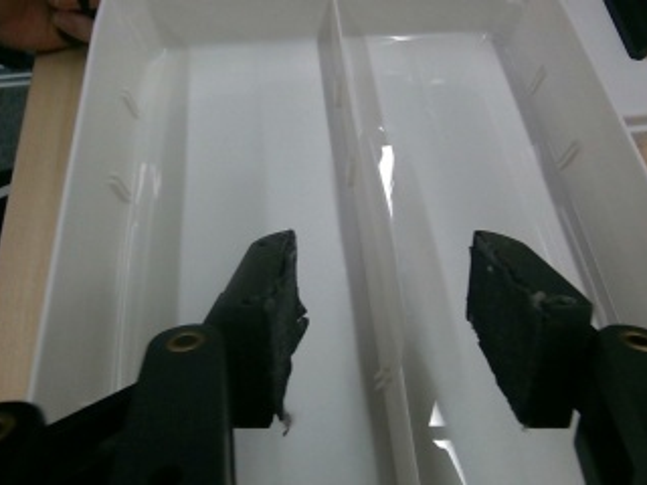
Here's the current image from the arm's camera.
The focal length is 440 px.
Find the depth of the surface at (482, 174).

243 millimeters

Quick sanity check: the surface at (350, 215) more than 500 millimeters out from the camera? (Y/N)

N

Now find how far the surface at (350, 215) is from the surface at (174, 112).

117 millimeters

Please tell me the depth of the surface at (63, 172) as seen from the camera.

300 millimeters

